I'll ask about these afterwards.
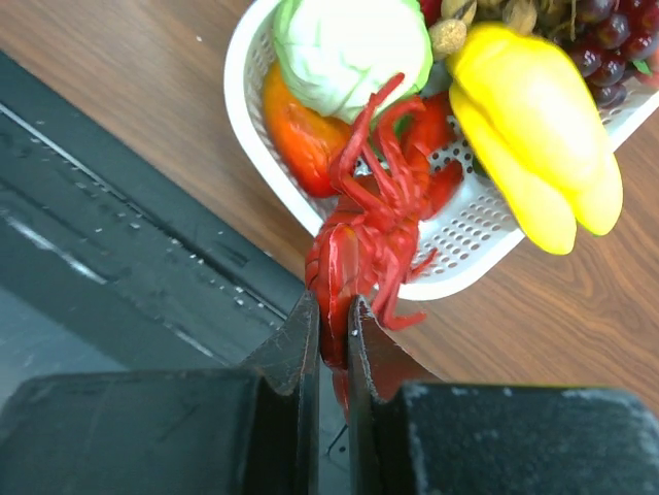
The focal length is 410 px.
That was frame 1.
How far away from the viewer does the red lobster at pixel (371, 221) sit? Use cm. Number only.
16.0
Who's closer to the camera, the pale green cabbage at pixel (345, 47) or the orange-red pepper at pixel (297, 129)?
pale green cabbage
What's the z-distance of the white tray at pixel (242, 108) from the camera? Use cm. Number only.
25.4
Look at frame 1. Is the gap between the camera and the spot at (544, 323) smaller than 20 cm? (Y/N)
N
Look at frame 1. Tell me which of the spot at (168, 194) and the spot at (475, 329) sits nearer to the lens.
spot at (168, 194)
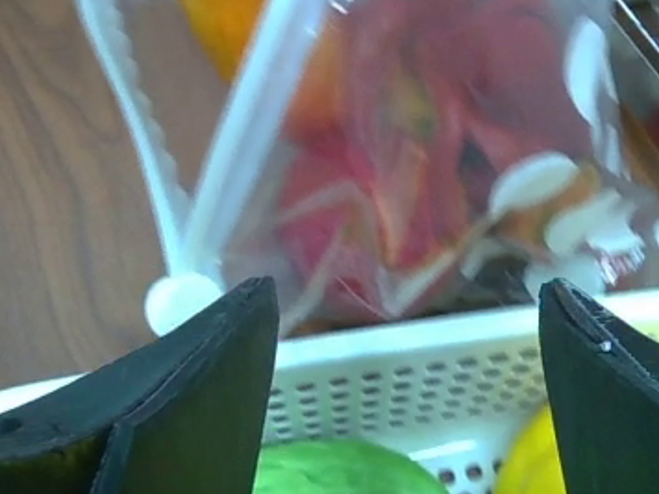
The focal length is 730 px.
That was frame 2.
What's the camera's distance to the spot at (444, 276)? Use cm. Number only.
22.8
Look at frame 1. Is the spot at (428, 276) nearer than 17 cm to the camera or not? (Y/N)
N
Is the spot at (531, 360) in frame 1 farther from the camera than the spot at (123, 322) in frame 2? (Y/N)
Y
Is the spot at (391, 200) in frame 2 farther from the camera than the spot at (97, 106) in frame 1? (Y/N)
N
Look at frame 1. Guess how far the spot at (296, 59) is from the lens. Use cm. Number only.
22.2
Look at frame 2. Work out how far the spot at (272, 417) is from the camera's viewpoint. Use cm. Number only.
27.0
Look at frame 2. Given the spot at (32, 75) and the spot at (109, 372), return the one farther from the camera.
spot at (32, 75)
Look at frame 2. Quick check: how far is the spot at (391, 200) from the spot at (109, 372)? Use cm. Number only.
11.6
